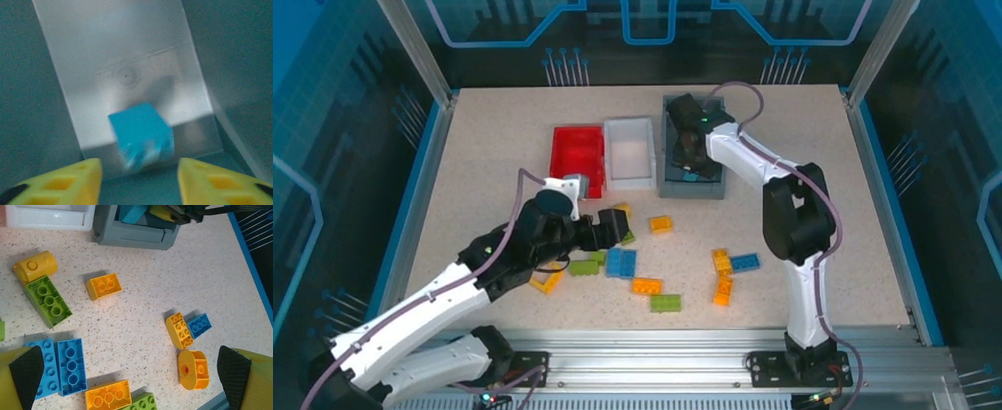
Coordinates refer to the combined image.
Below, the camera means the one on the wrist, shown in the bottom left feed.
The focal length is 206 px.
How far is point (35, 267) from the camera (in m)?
0.261
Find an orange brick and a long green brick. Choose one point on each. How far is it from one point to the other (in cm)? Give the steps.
Orange brick: pixel (107, 396), depth: about 27.0 cm
Long green brick: pixel (47, 300), depth: about 27.0 cm
Gap across the image: about 15.0 cm
Depth gap = 27.0 - 27.0 = 0.0 cm
Straight-line distance = sqrt(gap across the image^2 + depth gap^2) = sqrt(15.0^2 + 0.0^2) = 15.0 cm
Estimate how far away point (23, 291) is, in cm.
27.4
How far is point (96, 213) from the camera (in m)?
0.342
